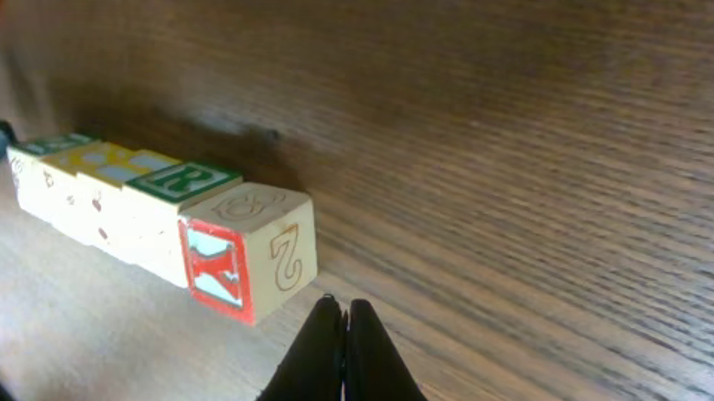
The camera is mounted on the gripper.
Between the red-bordered block at (214, 248) and the image centre, which has the larger pixel x-coordinate, the object or the centre?
1) the object
2) the centre
2
Would a gripper starting at the left edge of the image have more or less risk of hitting the red-bordered block at (214, 248) than one at the right edge?
1) less
2) more
2
